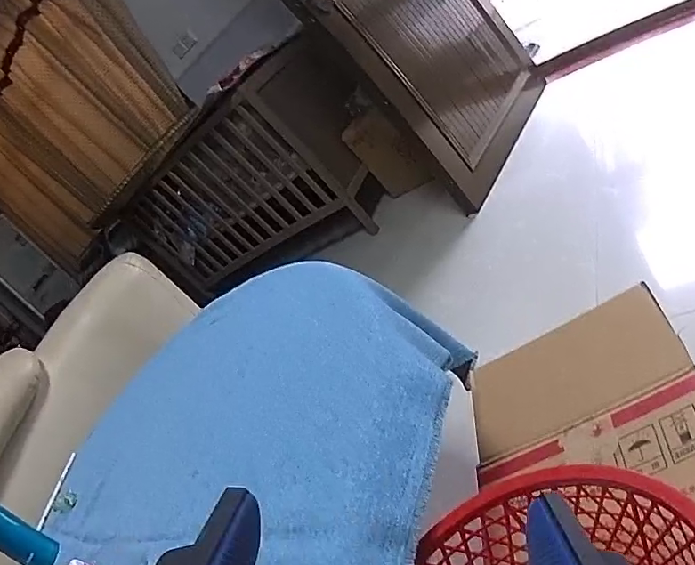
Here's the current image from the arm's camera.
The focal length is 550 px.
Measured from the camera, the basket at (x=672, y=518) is 0.23 m away.
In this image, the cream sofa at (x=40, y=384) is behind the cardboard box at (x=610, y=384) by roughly 0.50 m.
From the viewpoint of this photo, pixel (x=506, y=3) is 2.29 m away.
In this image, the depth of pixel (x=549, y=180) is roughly 1.67 m.
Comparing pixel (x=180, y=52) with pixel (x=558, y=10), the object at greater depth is pixel (x=180, y=52).
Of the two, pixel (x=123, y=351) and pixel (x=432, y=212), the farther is pixel (x=432, y=212).
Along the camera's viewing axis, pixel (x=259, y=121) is 2.12 m out.
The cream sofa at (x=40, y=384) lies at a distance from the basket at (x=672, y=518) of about 1.08 m.
